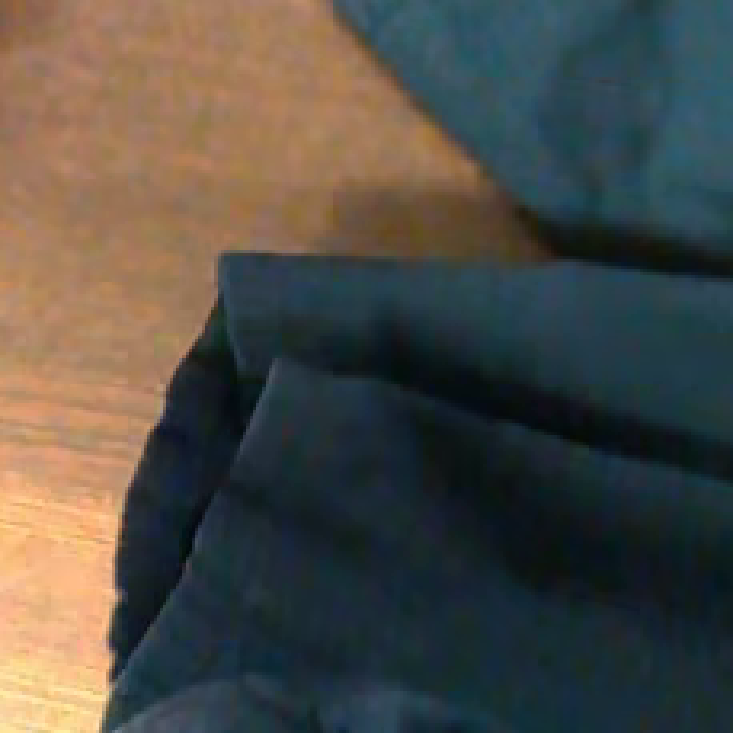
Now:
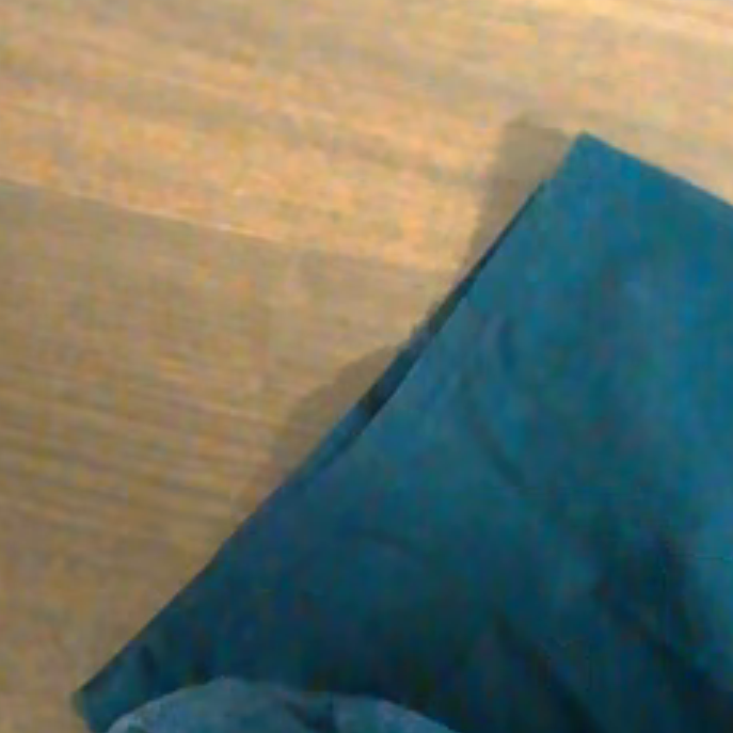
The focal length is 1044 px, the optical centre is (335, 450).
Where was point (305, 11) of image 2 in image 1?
out of view
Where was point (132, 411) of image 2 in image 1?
out of view
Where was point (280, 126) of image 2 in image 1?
out of view
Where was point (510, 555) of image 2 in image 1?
out of view
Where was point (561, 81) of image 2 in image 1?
out of view
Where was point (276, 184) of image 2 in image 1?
out of view
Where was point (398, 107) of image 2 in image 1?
out of view
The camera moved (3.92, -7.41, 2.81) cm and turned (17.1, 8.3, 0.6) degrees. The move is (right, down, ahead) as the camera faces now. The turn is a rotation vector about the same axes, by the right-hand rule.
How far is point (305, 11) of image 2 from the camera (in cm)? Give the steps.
Same point in image 1: out of view, so can't triangulate
Estimated depth ≈ 36.5 cm
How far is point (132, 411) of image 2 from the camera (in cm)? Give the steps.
Same point in image 1: out of view, so can't triangulate
Estimated depth ≈ 31.1 cm
